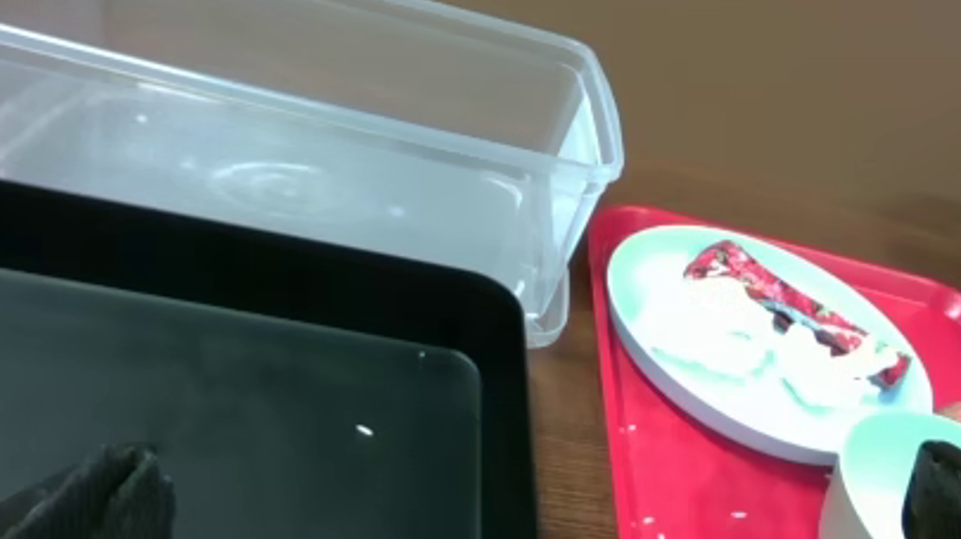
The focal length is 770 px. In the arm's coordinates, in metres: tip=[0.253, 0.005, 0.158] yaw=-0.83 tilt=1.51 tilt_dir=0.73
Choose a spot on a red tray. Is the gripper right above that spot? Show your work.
Red tray: pixel (717, 504)
Where the gripper would land: below the image
Offset right in the image ~ 0.127 m
Offset up in the image ~ 0.157 m
Image right, in the arm's axes = (cos(yaw), sin(yaw)) = (cos(-0.83), sin(-0.83)) = (0.675, -0.738)
Image up, in the arm's axes = (-sin(yaw), cos(yaw)) = (0.738, 0.675)
Move = offset right * image right + offset up * image up = 0.127 * (0.675, -0.738) + 0.157 * (0.738, 0.675) = (0.202, 0.012) m
Goal = tip + move = (0.253, 0.005) + (0.202, 0.012) = (0.455, 0.017) m
Length of the move = sqrt(0.202**2 + 0.012**2) = 0.202 m
Lined up (within 0.02 m)? 0.202 >= 0.02, so no
